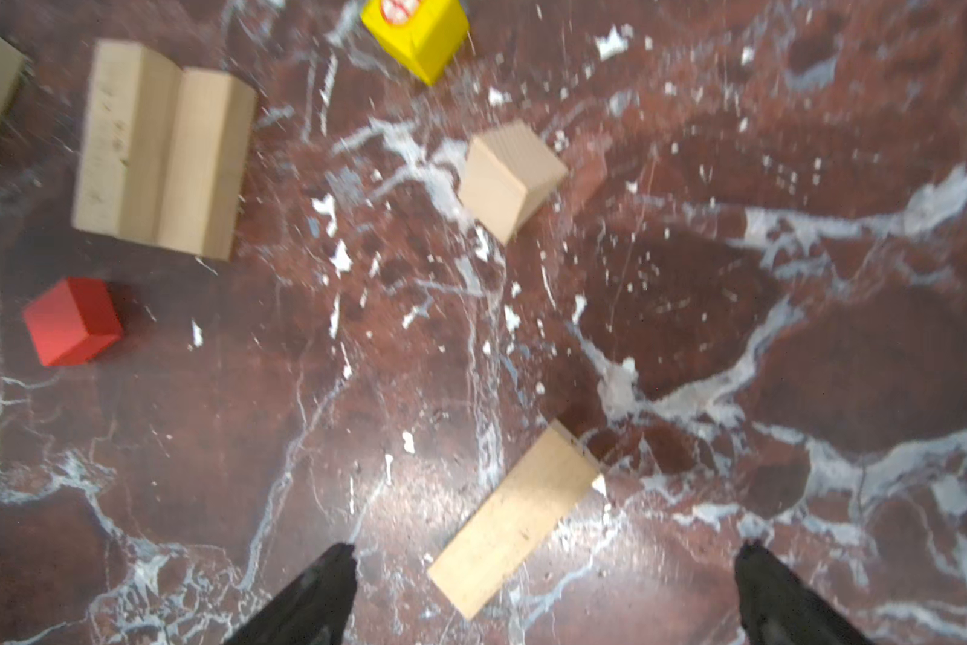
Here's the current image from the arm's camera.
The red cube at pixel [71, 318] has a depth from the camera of 19.2 centimetres.
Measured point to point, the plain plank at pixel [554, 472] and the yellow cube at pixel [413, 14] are 17.3 centimetres apart.
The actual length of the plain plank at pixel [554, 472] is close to 7.8 centimetres.
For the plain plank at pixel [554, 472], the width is 2.5 centimetres.
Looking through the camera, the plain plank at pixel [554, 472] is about 15.4 centimetres away.
